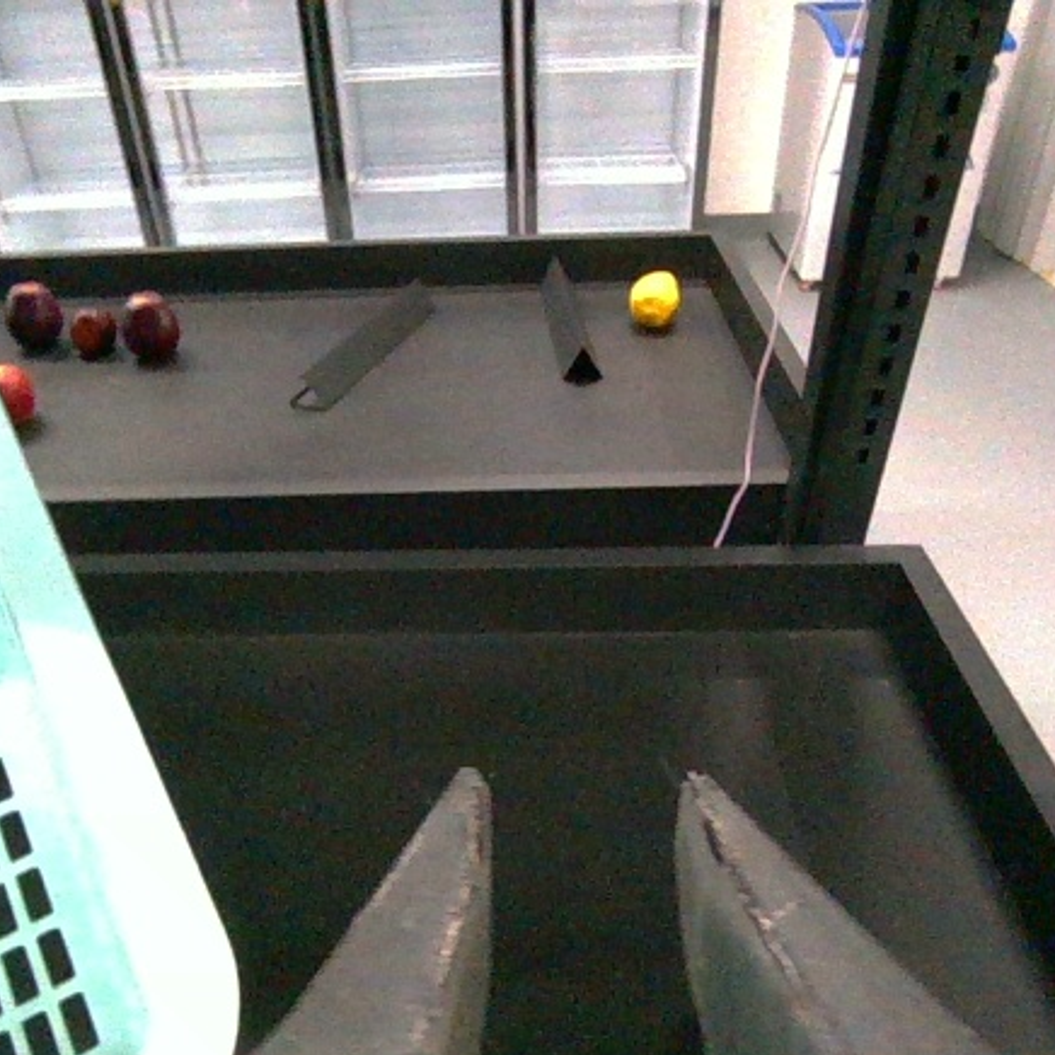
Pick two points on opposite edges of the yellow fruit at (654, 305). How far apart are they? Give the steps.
Actual size ≈ 8.3 cm
Edges: (654, 272), (654, 332)
Size in the image = 332 - 272 = 60 px
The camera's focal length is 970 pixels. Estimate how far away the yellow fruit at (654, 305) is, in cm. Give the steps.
Distance = focal length × actual size / size in the image = 970 × 8.3 / 60 = 134.2 cm
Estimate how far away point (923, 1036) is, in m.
0.06
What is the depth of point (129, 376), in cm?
125.0
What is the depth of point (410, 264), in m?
1.46
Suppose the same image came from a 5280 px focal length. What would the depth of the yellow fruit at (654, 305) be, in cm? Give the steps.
Distance = focal length × actual size / size in the image = 5280 × 8.3 / 60 = 730.4 cm
